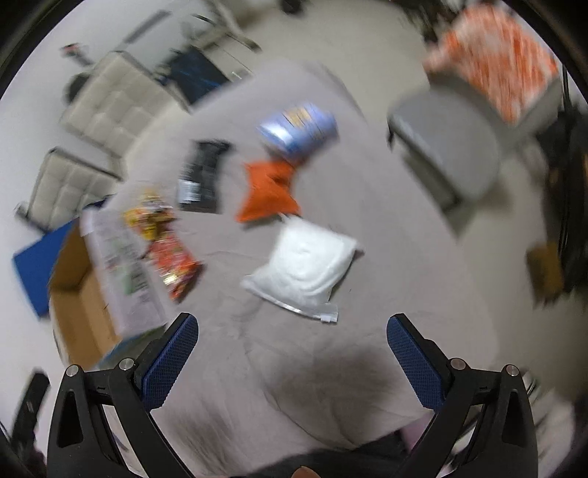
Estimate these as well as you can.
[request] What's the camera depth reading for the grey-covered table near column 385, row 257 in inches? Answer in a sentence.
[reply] In camera coordinates, the grey-covered table near column 385, row 257 has a depth of 11.9 inches.
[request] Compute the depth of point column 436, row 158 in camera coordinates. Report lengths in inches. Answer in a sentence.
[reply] The range from the camera to point column 436, row 158 is 21.8 inches.
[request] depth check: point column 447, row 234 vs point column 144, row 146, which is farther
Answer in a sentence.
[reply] Measured from the camera, the farther of point column 447, row 234 and point column 144, row 146 is point column 144, row 146.
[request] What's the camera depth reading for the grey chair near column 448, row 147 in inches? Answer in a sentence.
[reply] From the lens, the grey chair near column 448, row 147 is about 21.3 inches away.
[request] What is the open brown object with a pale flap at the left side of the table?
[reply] A cardboard box
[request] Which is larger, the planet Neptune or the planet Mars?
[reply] Neptune is much larger than Mars.
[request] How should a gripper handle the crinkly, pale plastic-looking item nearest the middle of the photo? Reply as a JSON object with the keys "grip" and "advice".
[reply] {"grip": "gentle", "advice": "Close the jaws slowly on a raised fold and lift it without pulling hard, as thin plastic can tear."}
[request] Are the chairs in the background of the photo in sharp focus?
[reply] No, the chairs in the background look blurry.
